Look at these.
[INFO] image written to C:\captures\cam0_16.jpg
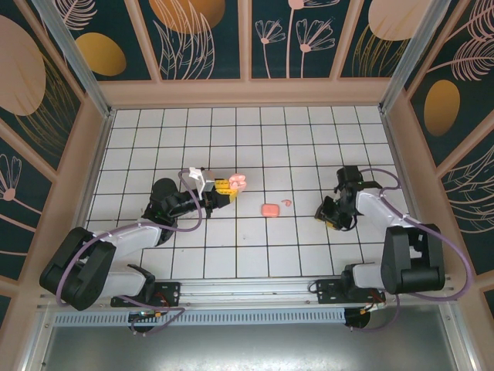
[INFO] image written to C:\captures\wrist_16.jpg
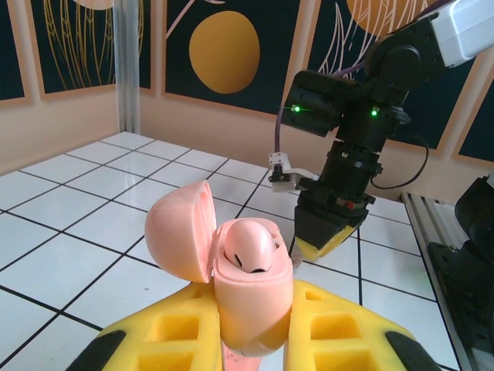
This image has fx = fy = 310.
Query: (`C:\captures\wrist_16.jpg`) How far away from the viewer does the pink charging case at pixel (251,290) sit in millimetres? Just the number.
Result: 71
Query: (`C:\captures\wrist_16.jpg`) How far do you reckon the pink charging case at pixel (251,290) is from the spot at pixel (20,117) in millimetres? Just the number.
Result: 670
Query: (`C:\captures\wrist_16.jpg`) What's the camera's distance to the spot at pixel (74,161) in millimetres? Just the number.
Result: 603
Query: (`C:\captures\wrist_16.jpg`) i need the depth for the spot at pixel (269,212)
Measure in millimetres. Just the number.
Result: 539
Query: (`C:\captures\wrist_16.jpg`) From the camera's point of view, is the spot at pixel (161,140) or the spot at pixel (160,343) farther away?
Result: spot at pixel (161,140)
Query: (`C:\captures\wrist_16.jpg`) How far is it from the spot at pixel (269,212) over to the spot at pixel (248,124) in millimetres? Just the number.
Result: 299
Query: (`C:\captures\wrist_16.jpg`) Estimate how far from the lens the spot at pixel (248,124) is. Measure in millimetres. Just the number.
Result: 760
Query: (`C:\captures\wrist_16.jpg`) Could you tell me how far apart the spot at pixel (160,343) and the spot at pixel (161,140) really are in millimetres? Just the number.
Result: 757
